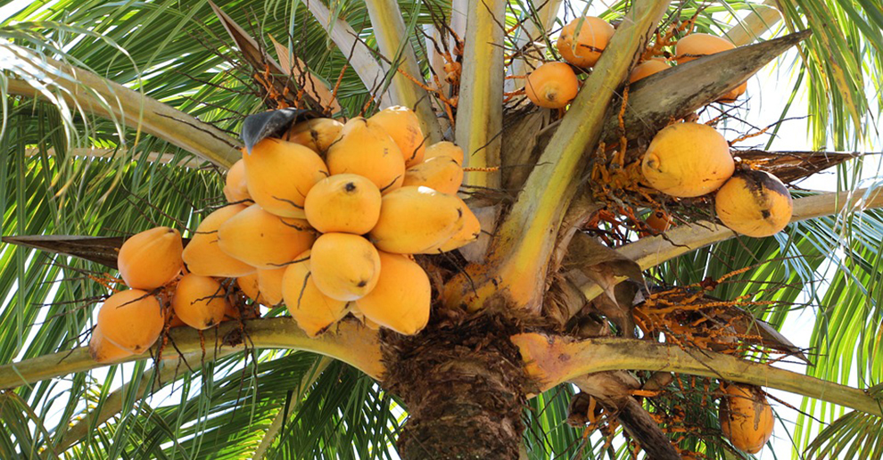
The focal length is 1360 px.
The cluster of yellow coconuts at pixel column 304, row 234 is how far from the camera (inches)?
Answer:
110.2 inches
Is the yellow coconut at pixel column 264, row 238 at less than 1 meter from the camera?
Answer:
no
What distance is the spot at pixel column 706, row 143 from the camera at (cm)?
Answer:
315.9 centimeters
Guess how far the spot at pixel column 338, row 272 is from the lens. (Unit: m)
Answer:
2.628 meters
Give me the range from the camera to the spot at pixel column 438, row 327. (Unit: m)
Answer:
3.311 meters
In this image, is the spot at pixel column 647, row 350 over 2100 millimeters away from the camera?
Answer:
yes
